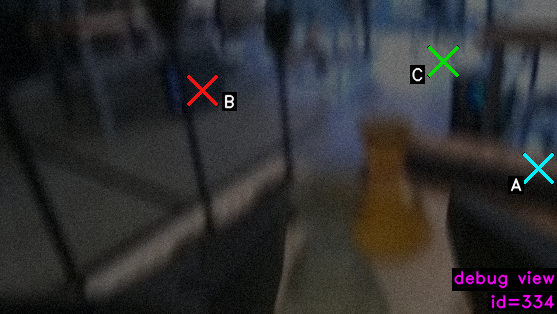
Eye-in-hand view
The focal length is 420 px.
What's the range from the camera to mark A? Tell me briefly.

Close to 0.67 m.

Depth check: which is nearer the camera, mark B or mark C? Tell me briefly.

Should be mark B.

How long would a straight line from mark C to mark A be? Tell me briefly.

Estimated: 4.32 m.

